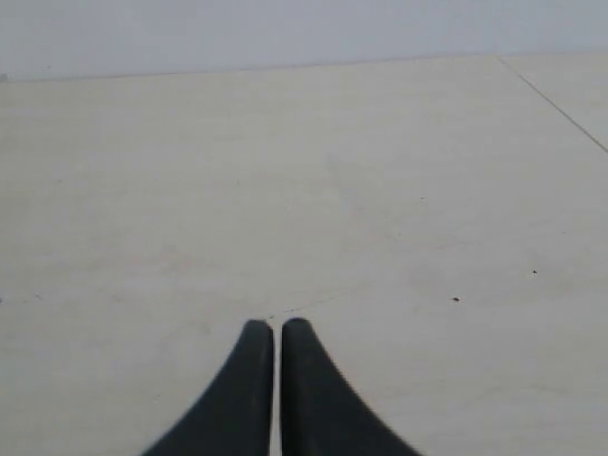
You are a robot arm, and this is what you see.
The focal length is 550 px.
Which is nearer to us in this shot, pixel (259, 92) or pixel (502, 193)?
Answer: Pixel (502, 193).
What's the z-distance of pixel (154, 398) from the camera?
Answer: 30.0 centimetres.
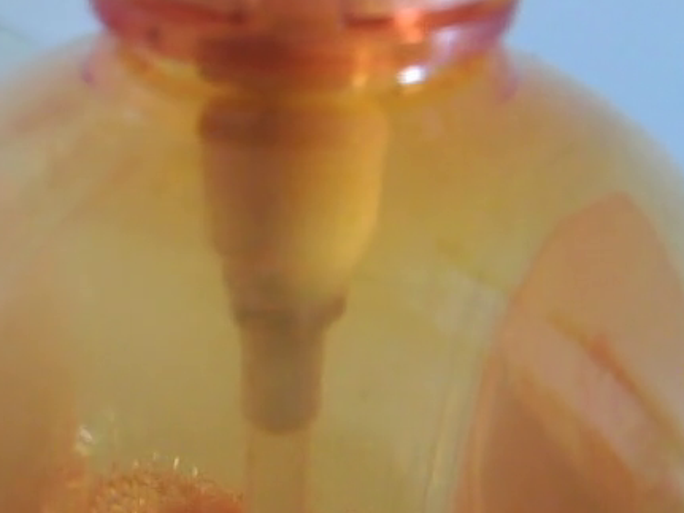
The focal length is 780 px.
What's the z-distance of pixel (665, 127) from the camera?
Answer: 46.7 centimetres.
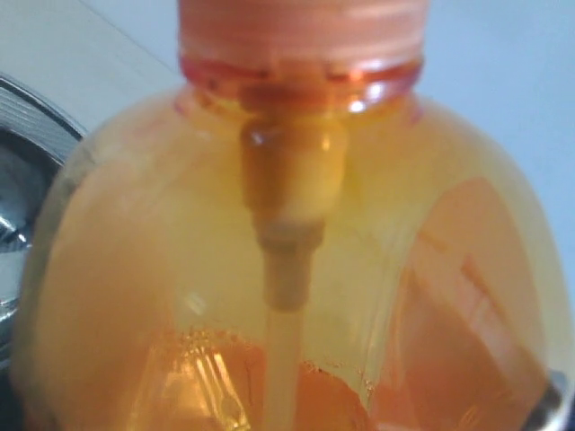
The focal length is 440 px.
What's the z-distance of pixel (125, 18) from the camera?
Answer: 51.4 centimetres.
